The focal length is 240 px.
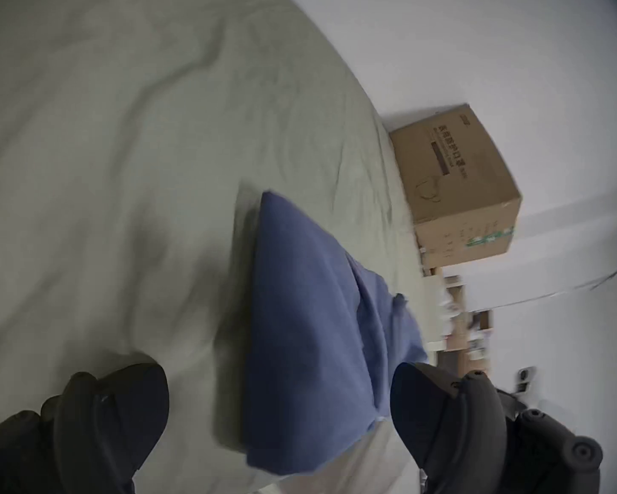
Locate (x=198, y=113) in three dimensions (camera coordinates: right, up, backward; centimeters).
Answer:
(-6.9, 8.9, -13.3)

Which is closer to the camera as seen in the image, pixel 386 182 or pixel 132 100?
pixel 132 100

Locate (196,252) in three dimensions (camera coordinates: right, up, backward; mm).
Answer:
(-55, -3, -112)

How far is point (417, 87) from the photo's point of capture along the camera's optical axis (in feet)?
3.074

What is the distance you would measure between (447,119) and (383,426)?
1.322 meters

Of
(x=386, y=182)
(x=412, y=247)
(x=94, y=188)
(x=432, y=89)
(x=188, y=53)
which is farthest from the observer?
(x=432, y=89)

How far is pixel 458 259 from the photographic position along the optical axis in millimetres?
1186

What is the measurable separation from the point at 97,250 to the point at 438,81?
4.406ft

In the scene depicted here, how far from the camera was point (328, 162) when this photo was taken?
29.2 centimetres

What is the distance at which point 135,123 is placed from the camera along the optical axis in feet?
0.307

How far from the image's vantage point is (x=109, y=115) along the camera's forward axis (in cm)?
8.1

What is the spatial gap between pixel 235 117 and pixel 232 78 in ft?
0.161

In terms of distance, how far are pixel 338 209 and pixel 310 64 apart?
31.5 cm

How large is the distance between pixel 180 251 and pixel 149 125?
0.072 meters

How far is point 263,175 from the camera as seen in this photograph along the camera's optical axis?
17.4 cm

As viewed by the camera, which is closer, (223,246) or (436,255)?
(223,246)

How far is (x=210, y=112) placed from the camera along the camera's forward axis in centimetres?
14.2

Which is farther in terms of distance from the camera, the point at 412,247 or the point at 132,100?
the point at 412,247

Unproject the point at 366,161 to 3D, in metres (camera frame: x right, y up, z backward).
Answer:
(0.121, 0.175, -0.473)

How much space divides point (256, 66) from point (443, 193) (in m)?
0.943

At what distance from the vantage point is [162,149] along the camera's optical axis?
4.15 inches

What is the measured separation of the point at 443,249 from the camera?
3.614 feet

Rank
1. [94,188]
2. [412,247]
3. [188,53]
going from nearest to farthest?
1. [94,188]
2. [188,53]
3. [412,247]
